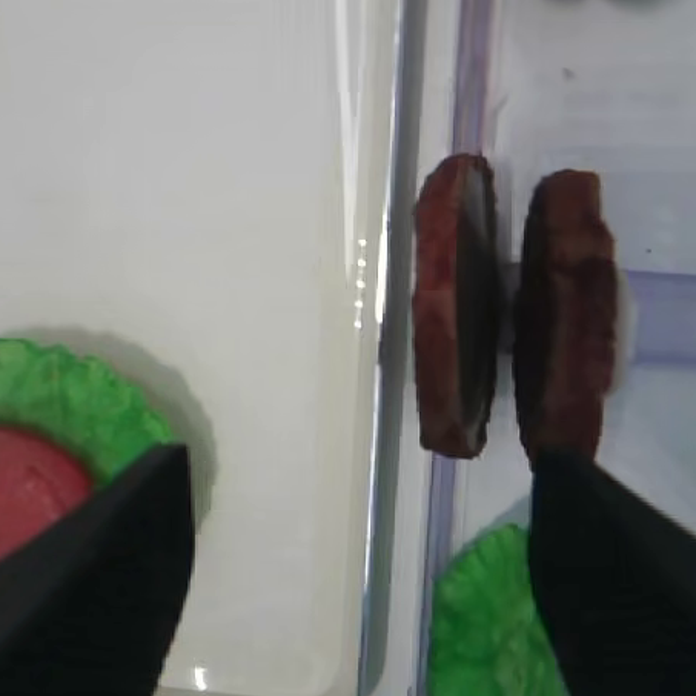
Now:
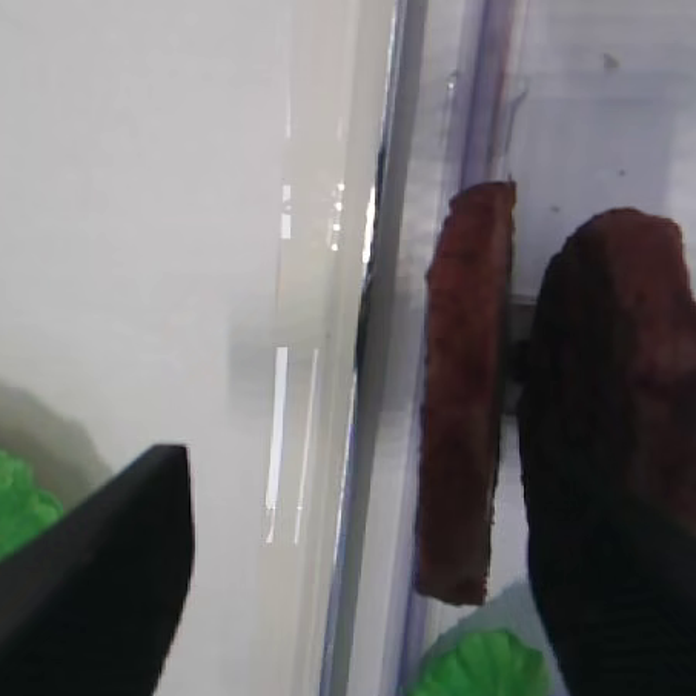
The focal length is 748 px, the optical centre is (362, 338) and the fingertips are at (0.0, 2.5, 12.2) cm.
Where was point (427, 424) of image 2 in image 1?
[416, 309]
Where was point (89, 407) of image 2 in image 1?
[184, 356]
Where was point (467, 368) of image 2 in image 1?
[438, 264]
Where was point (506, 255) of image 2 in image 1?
[481, 209]
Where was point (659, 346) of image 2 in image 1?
[568, 243]
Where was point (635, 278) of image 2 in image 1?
[559, 207]
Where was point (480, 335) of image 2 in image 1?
[447, 240]
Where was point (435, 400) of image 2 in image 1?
[419, 287]
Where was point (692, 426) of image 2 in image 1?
[592, 294]
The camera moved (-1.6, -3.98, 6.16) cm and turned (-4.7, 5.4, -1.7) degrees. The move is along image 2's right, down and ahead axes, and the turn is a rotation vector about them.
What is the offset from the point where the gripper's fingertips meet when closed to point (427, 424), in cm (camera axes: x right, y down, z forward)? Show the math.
Same point in image 1: (416, 309)
Lens distortion: small
With the camera's turn undone = (416, 309) rotated by (4.7, -5.4, 1.7) degrees = (347, 248)
Parallax in y = 248 - 424 = -176 px
Pixels from centre = 248 - 338 = -90 px
Depth = (focal length · move down - pixels from centre · move ahead) / parallax = (748 · (-3.98) - (-90) · 6.16) / (-176) = (-2977.04 - (-554.4)) / (-176) = -2422.64 / (-176) = 13.8 cm
Right of the camera = (x - centre x) · depth / focal length = (427 - 362) · 13.8 / 748 = 1.2 cm
Down from the camera = (y - centre y) · depth / focal length = (424 - 338) · 13.8 / 748 = 1.6 cm
Offset = (right, down, depth) - fingertips = (1.2, 1.6, 13.8) - (0.0, 2.5, 12.2) = (1.2, -0.9, 1.6) cm
Between the fingers? no
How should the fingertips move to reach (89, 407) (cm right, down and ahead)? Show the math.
Same point in image 1: (184, 356)
Lens distortion: small
With the camera's turn undone = (184, 356) rotated by (4.7, -5.4, 1.7) degrees = (108, 288)
Parallax in y = 288 - 407 = -119 px
Pixels from centre = 288 - 338 = -50 px
Depth = (focal length · move down - pixels from centre · move ahead) / parallax = (748 · (-3.98) - (-50) · 6.16) / (-119) = (-2977.04 - (-308)) / (-119) = -2669.04 / (-119) = 22.4 cm
Right of the camera = (x - centre x) · depth / focal length = (89 - 362) · 22.4 / 748 = -8.2 cm
Down from the camera = (y - centre y) · depth / focal length = (407 - 338) · 22.4 / 748 = 2.1 cm
Offset = (right, down, depth) - fingertips = (-8.2, 2.1, 22.4) - (0.0, 2.5, 12.2) = (-8.2, -0.4, 10.2) cm
Between the fingers? no
